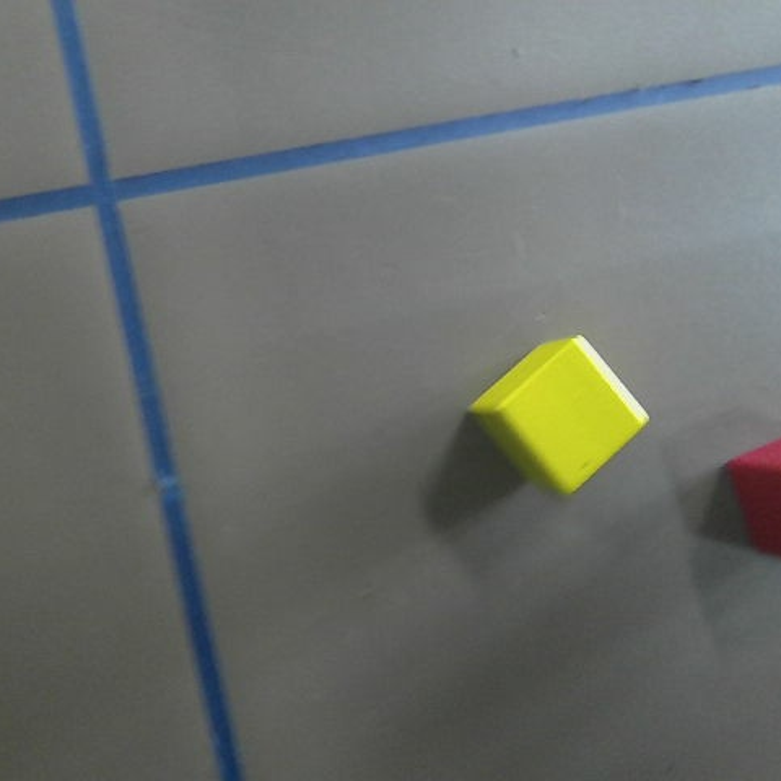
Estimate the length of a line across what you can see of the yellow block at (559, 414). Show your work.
Actual size ≈ 5.9 cm
Endpoints: (510, 458), (610, 370)
Size in the image = √((610 − 510)² + (458 − 370)²) = 133 px
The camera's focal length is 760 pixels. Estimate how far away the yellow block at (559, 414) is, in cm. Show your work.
Depth = focal length × actual size / size in the image = 760 × 5.9 / 133 = 33.7 cm
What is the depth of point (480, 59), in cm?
36.8
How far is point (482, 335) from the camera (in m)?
0.36
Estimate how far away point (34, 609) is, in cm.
32.6
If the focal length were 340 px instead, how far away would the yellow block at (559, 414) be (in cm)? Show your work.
Depth = focal length × actual size / size in the image = 340 × 5.9 / 133 = 15.1 cm
